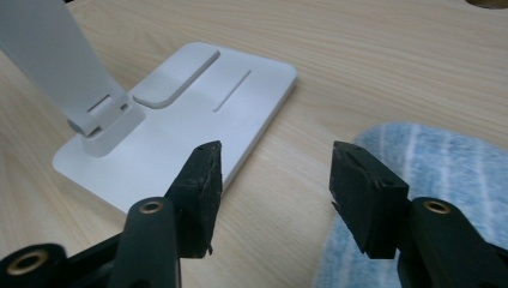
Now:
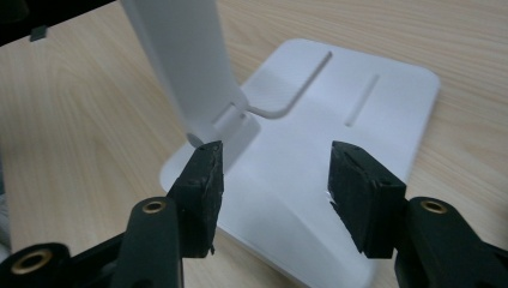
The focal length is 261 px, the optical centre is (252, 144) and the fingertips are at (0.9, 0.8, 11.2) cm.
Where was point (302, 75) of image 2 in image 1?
[189, 72]
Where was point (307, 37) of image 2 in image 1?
[208, 42]
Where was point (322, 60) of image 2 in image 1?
[210, 59]
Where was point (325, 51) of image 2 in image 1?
[214, 51]
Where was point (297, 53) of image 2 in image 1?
[192, 54]
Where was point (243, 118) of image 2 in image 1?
[125, 107]
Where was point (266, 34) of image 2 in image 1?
[177, 43]
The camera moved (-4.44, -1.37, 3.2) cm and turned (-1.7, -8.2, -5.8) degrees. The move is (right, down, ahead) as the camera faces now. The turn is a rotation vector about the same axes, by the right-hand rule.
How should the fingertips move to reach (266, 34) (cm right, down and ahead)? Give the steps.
In image 1: (177, 43)
Lens distortion: small
Without the rotation = (177, 43) rotated by (1.7, 8.2, 5.8) degrees = (226, 32)
Disparity in x = 226 - 266 = -40 px
Pixels from centre = 226 - 252 = -26 px
Depth = (focal length * move right - pixels from centre * move ahead) / disparity = (261 * (-4.44) - (-26) * 3.2) / (-40) = (-1158.84 - (-83.2)) / (-40) = -1075.64 / (-40) = 26.9 cm
Right of the camera = (x - centre x) * depth / focal length = (266 - 252) * 26.9 / 261 = 1.4 cm
Down from the camera = (y - centre y) * depth / focal length = (34 - 144) * 26.9 / 261 = -11.3 cm
From the fingertips = (right, down, depth) - fingertips = (1.4, -11.3, 26.9) - (0.9, 0.8, 11.2) = (0.5, -12.1, 15.7) cm
Would closing now pinch that exact spot? no
